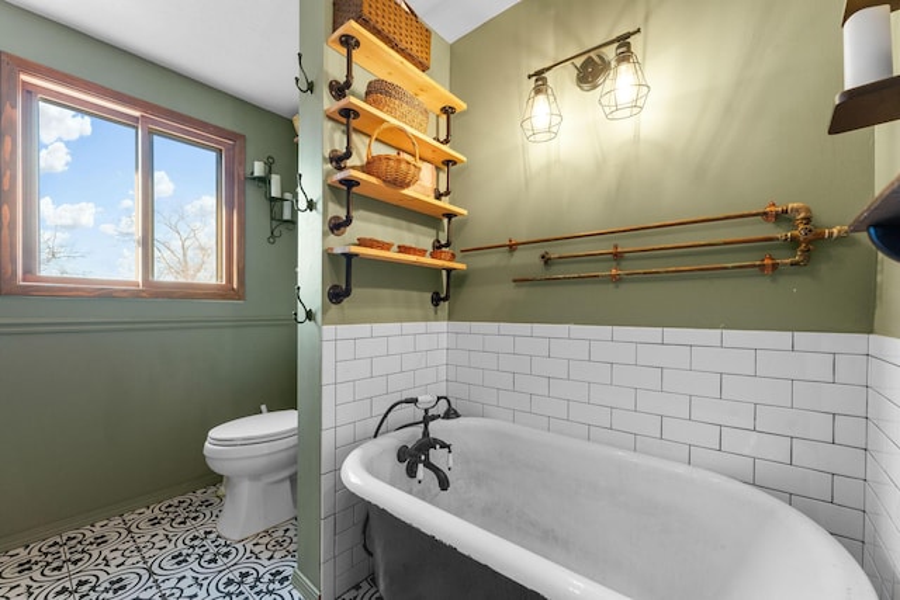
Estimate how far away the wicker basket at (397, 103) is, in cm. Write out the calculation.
Edges: (366, 85), (429, 119)
Real span ≈ 30.9 cm
Span in pixels = √((429 − 366)² + (119 − 85)²) = 72 px
Focal length ≈ 380 px
Distance = focal length × real span / span in pixels = 380 × 30.9 / 72 = 163.1 cm
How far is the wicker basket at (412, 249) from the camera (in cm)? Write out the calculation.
Edges: (396, 247), (427, 253)
Real span ≈ 14.0 cm
Span in pixels = √((427 − 396)² + (253 − 247)²) = 32 px
Distance = focal length × real span / span in pixels = 380 × 14.0 / 32 = 166.2 cm
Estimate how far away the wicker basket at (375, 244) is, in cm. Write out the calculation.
Edges: (356, 240), (393, 246)
Real span ≈ 15.7 cm
Span in pixels = √((393 − 356)² + (246 − 240)²) = 37 px
Distance = focal length × real span / span in pixels = 380 × 15.7 / 37 = 161.2 cm
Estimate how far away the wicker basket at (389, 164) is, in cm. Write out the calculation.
Edges: (395, 122), (395, 187)
Real span ≈ 26.6 cm
Span in pixels = 187 − 122 = 65 px
Distance = focal length × real span / span in pixels = 380 × 26.6 / 65 = 155.5 cm
